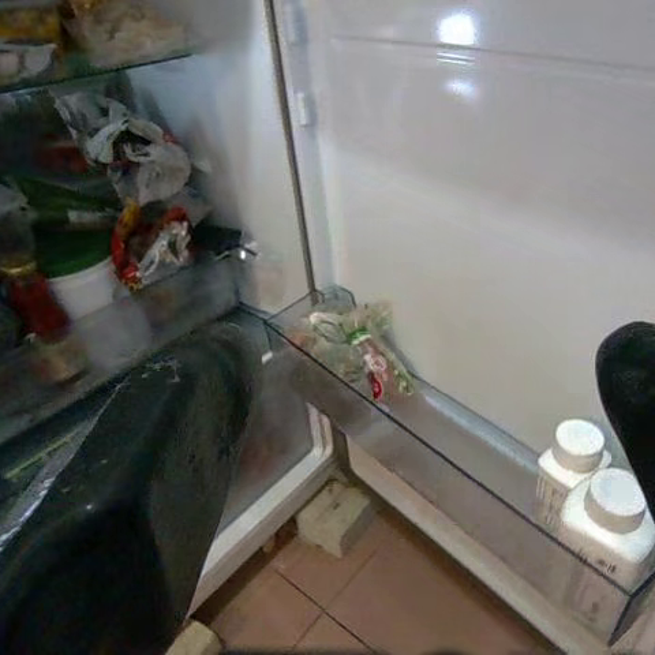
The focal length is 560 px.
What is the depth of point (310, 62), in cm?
53.0
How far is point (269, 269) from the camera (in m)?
0.746
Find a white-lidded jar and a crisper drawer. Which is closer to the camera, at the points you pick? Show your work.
White-lidded jar: at (576, 453), depth ≈ 40.6 cm
Crisper drawer: at (476, 491), depth ≈ 45.1 cm
Depths: 40.6 < 45.1
Closer to the camera: white-lidded jar
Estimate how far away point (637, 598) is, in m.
0.365
